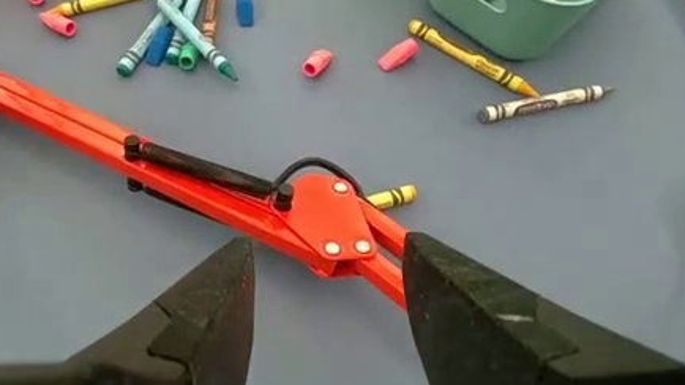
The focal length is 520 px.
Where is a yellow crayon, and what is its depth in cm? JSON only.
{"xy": [422, 30], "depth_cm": 33.1}
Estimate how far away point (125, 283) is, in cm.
25.4
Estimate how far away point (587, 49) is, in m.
0.335
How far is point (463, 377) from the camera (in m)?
0.078
